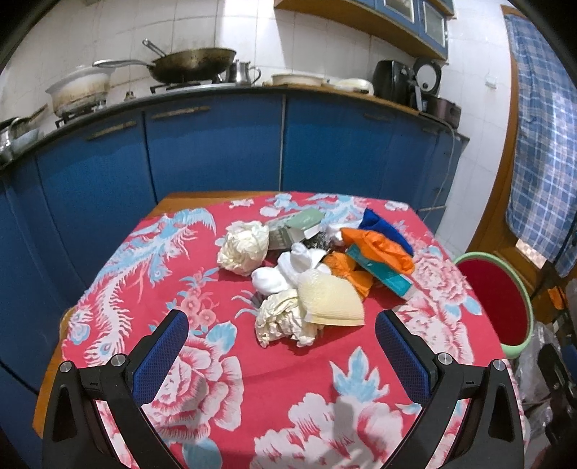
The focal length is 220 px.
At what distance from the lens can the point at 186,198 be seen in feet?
1.467

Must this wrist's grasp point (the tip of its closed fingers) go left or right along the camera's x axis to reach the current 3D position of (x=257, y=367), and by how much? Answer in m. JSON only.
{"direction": "left", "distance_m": 0.023}

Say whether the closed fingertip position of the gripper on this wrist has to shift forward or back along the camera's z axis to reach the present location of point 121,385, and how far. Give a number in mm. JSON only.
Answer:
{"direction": "back", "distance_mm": 82}

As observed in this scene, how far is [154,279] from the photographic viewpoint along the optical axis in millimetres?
254

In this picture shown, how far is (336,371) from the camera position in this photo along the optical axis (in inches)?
6.87

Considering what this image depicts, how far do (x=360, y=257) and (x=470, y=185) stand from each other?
4.606ft

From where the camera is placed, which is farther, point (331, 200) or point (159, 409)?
point (331, 200)

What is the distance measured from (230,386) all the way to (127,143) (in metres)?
0.580

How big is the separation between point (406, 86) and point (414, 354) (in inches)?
49.36

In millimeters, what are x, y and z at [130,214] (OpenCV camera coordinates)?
(-437, -92, 523)

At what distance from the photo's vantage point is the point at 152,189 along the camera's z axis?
1.711ft

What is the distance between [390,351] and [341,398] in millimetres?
103

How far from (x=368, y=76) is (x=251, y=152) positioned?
1073 millimetres

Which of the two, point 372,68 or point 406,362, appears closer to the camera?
point 406,362

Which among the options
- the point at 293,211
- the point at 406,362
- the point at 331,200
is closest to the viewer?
the point at 406,362

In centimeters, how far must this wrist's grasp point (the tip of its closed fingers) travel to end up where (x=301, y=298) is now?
4.8

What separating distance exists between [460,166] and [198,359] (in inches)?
64.02

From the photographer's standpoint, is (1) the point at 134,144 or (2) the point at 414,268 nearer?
(2) the point at 414,268

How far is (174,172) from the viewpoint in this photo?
0.526m

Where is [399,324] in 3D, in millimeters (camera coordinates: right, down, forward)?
(53, 36, 89)

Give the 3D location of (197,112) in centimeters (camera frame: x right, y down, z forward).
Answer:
(-21.8, -34.2, 45.8)

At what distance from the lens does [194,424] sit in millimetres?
126

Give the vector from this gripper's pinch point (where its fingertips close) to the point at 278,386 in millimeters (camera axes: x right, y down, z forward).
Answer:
(-4, 83, 32)

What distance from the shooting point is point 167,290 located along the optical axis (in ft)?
0.793

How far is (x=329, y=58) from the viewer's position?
2.868 feet

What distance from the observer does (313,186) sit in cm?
73.6

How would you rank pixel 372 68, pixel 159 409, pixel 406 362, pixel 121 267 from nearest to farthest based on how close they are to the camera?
pixel 406 362 < pixel 159 409 < pixel 121 267 < pixel 372 68
